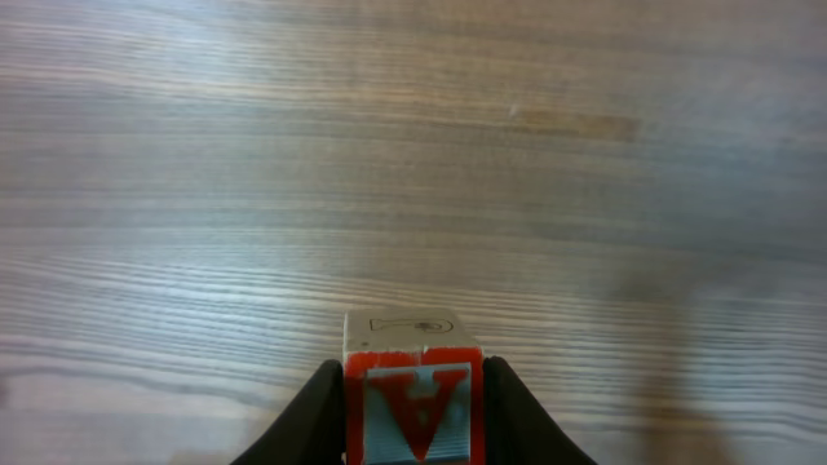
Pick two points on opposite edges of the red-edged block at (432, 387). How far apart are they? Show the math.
True size: about 2.8 cm
Edge pixels: (346, 389), (483, 387)
Apparent size = sqrt((483 - 346)^2 + (389 - 387)^2) = 137 px
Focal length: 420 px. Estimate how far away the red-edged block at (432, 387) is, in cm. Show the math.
Depth = focal length * true size / apparent size = 420 * 2.8 / 137 = 8.6 cm
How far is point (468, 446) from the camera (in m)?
0.087
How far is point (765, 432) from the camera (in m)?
0.382
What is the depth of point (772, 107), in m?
0.278
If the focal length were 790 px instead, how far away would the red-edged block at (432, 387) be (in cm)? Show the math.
Depth = focal length * true size / apparent size = 790 * 2.8 / 137 = 16.1 cm
